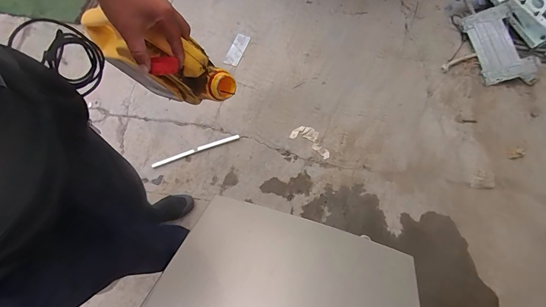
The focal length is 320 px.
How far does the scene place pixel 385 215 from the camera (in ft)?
4.419

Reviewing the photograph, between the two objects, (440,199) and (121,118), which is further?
(121,118)

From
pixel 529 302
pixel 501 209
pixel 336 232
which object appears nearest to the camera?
pixel 336 232

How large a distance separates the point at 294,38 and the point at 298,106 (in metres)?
0.426

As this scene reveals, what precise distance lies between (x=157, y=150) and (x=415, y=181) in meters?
1.164

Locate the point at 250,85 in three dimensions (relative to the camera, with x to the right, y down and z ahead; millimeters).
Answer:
(-114, -341, 1596)

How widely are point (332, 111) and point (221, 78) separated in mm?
993

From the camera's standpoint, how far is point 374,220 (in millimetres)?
1338

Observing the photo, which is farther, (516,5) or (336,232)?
(516,5)

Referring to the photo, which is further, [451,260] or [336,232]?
[451,260]

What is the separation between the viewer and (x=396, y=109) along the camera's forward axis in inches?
59.58

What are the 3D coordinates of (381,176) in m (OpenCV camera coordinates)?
(0.477, 0.103, 1.404)

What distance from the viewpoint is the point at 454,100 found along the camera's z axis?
1539 millimetres

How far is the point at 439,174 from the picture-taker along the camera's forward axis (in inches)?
56.11

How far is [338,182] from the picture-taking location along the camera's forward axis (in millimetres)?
1407

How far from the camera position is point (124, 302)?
4.031ft

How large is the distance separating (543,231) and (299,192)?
102.8 centimetres

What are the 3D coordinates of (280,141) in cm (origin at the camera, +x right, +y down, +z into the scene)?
(3.4, -5.4, 147.2)

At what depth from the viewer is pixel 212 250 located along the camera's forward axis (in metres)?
0.894

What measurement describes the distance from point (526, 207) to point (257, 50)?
1434mm

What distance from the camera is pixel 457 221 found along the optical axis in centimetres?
135.6

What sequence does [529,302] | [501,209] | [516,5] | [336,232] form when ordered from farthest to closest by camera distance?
[516,5] > [501,209] > [529,302] > [336,232]

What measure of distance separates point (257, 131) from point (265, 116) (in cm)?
8.8
